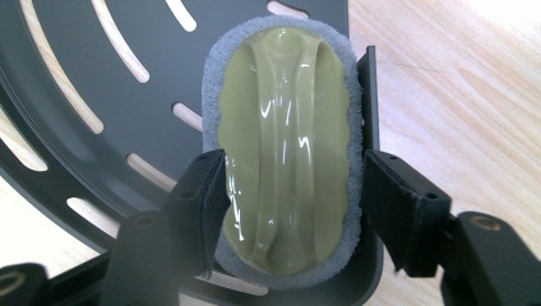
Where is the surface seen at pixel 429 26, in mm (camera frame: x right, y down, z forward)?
(94, -75, 161)

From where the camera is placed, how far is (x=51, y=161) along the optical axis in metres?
0.158

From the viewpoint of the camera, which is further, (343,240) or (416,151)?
(416,151)

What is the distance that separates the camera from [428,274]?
0.075 metres

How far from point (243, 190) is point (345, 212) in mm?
54

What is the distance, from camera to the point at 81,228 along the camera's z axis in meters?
0.129

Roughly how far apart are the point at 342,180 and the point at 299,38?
65 mm

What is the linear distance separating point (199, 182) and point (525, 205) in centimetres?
19.4

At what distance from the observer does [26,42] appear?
6.32 inches

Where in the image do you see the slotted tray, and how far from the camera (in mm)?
(96, 70), 162 mm

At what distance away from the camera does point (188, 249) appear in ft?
0.245

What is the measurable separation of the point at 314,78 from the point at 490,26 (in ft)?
0.425

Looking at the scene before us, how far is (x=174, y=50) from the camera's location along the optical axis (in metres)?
0.162

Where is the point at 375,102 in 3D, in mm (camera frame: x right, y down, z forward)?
(49, -23, 126)

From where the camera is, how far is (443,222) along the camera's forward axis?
0.069 metres

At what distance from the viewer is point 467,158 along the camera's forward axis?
16.4 cm

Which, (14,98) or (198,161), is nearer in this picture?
(198,161)
